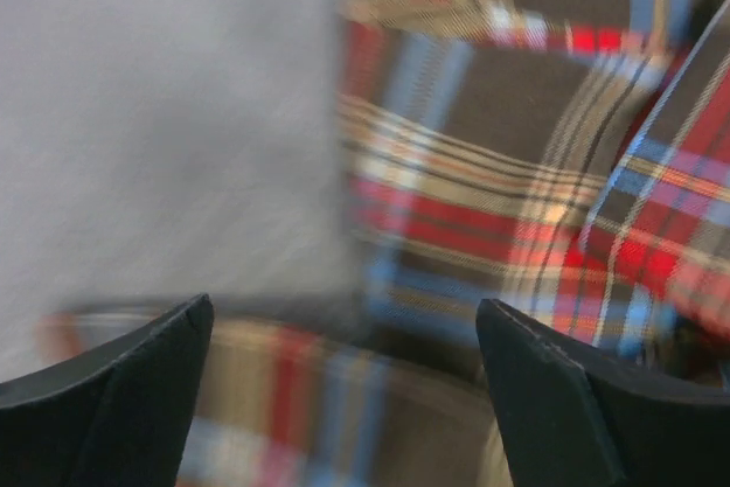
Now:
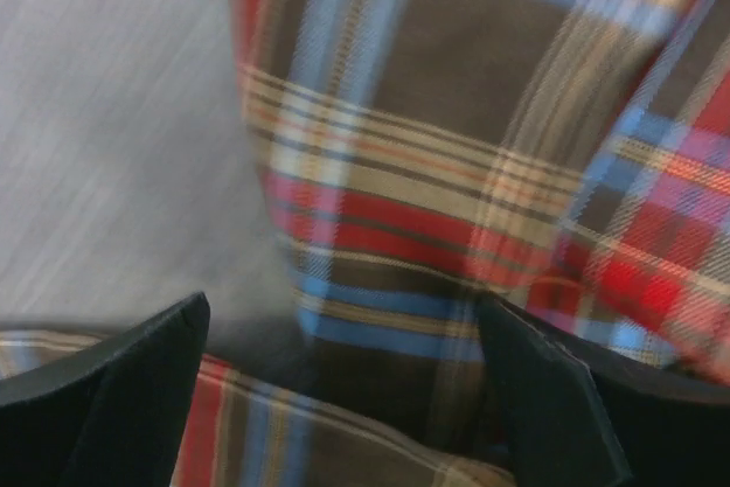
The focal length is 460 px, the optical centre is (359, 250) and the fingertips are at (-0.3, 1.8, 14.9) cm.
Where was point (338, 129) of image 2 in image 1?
[417, 148]
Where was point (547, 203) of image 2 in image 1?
[573, 204]
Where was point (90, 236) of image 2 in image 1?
[207, 229]
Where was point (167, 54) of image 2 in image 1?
[288, 87]
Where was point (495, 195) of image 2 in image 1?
[534, 202]
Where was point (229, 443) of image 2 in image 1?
[312, 401]
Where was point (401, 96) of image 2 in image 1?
[464, 125]
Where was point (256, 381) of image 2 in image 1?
[341, 345]
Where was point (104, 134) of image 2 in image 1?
[232, 145]
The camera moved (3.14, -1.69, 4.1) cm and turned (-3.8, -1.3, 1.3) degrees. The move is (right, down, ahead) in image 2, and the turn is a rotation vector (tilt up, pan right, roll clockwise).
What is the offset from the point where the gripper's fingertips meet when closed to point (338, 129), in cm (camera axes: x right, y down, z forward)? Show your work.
In image 1: (417, 148)
Lens distortion: small
With the camera's turn undone = (417, 148) rotated by (3.8, 1.3, -1.3) degrees = (426, 114)
Shift in x = 426 - 338 = 88 px
Pixels from centre = 426 - 359 = 67 px
Depth = (focal length * move right - pixels from centre * move ahead) / shift = (460 * 3.14 - 67 * 4.1) / 88 = (1444.4 - 274.7) / 88 = 1169.7 / 88 = 13.3 cm
Right of the camera = (x - centre x) * depth / focal length = (338 - 359) * 13.3 / 460 = -0.6 cm
Down from the camera = (y - centre y) * depth / focal length = (129 - 250) * 13.3 / 460 = -3.5 cm
Offset = (right, down, depth) - fingertips = (-0.6, -3.5, 13.3) - (-0.3, 1.8, 14.9) = (-0.3, -5.3, -1.6) cm
Between the fingers? no
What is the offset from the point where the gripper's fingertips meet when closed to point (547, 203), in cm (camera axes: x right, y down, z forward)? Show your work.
In image 1: (573, 204)
Lens distortion: small
With the camera's turn undone = (573, 204) rotated by (3.8, 1.3, -1.3) degrees = (586, 167)
Shift in x = 586 - 547 = 39 px
Pixels from centre = 586 - 359 = 227 px
Depth = (focal length * move right - pixels from centre * move ahead) / shift = (460 * 3.14 - 227 * 4.1) / 39 = (1444.4 - 930.7) / 39 = 513.7 / 39 = 13.2 cm
Right of the camera = (x - centre x) * depth / focal length = (547 - 359) * 13.2 / 460 = 5.4 cm
Down from the camera = (y - centre y) * depth / focal length = (203 - 250) * 13.2 / 460 = -1.3 cm
Offset = (right, down, depth) - fingertips = (5.4, -1.3, 13.2) - (-0.3, 1.8, 14.9) = (5.7, -3.1, -1.7) cm
Between the fingers? no
